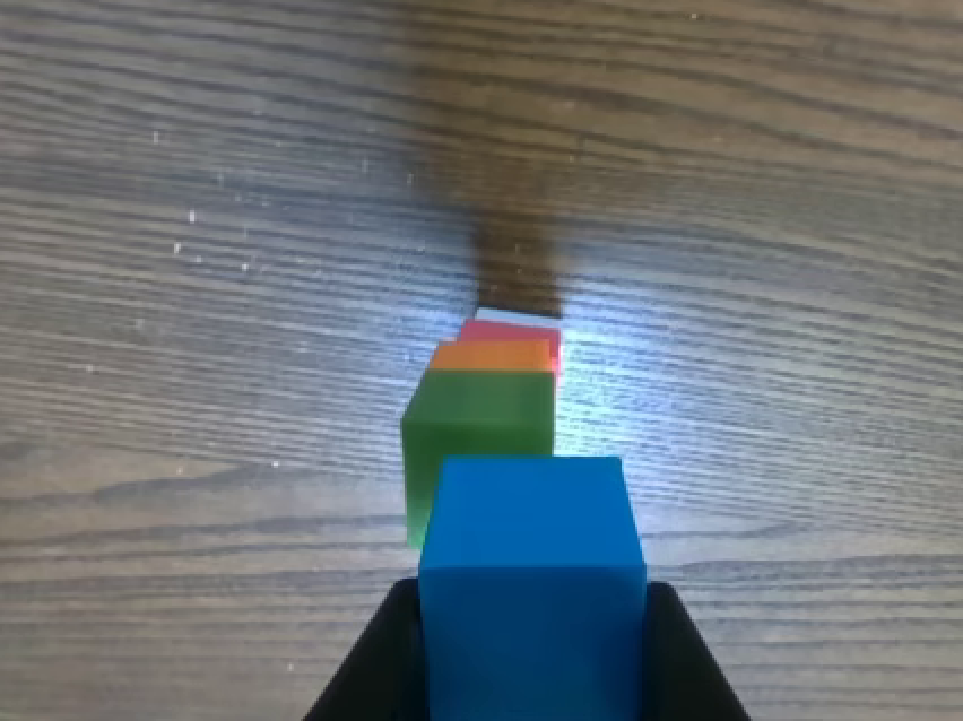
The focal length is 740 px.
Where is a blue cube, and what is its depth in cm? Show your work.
Position in the image: (530, 570)
Edges: (421, 595), (643, 595)
Apparent span = 643 − 421 = 222 px
Actual span ≈ 2.6 cm
Distance from the camera = focal length × actual span / apparent span = 740 × 2.6 / 222 = 8.7 cm
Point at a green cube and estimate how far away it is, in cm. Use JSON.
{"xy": [480, 412], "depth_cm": 13.3}
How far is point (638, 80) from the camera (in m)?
0.20
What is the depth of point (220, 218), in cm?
21.4
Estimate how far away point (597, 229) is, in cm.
21.2
